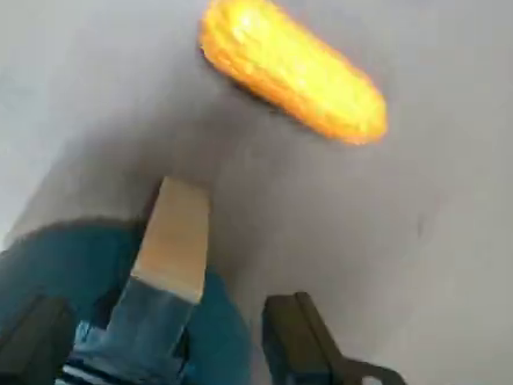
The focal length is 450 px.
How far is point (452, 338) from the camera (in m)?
0.37
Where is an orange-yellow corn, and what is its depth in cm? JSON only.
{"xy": [253, 42], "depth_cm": 24.4}
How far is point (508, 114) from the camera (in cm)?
30.5
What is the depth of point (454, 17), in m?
0.28
